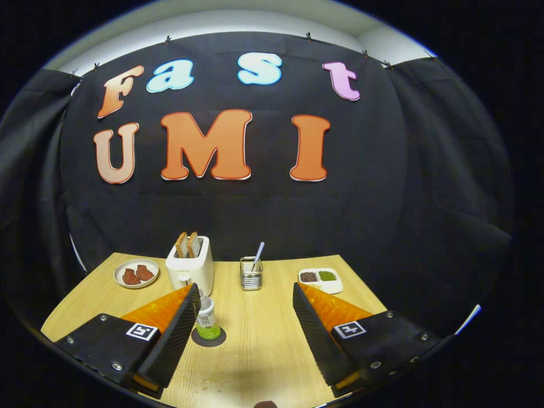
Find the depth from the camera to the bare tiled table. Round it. Not in frame
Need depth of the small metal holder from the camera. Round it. 57 cm
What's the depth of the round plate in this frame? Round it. 52 cm
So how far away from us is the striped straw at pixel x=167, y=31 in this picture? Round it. Not found
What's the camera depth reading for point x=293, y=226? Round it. 76 cm
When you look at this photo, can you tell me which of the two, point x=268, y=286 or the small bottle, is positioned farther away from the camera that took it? Point x=268, y=286
